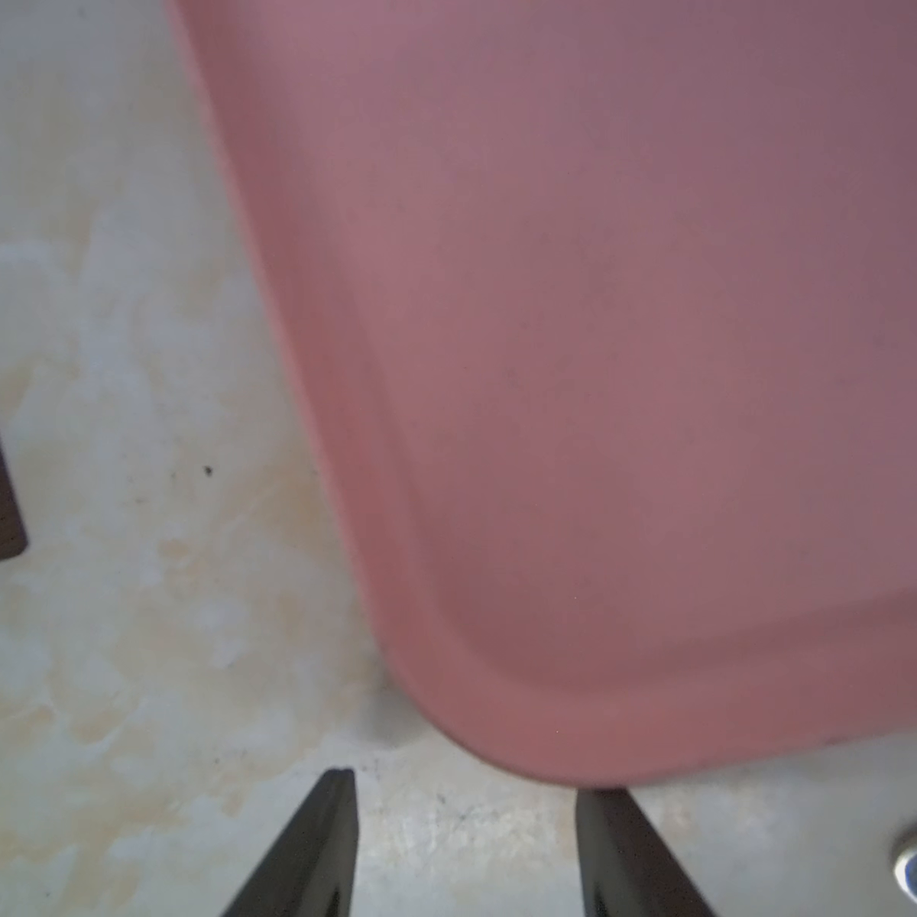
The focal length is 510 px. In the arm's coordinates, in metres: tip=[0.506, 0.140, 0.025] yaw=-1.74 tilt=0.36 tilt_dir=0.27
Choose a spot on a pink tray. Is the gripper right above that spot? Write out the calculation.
Pink tray: pixel (701, 397)
Going straight down, the gripper lands at: (481, 750)
Gap right in the image ≈ 0.037 m
Gap up in the image ≈ 0.066 m
Image right, in the arm's axes = (cos(yaw), sin(yaw)) = (cos(-1.74), sin(-1.74)) = (-0.168, -0.986)
Image up, in the arm's axes = (-sin(yaw), cos(yaw)) = (0.986, -0.168)
Move = gap right × image right + gap up × image up = 0.037 × (-0.168, -0.986) + 0.066 × (0.986, -0.168) = (0.059, -0.048) m
Target = tip + move = (0.506, 0.140) + (0.059, -0.048) = (0.565, 0.092) m
Length of the move = √(0.059² + (-0.048)²) = 0.076 m
Lined up (within 0.02 m)? 0.076 ≥ 0.02, so no
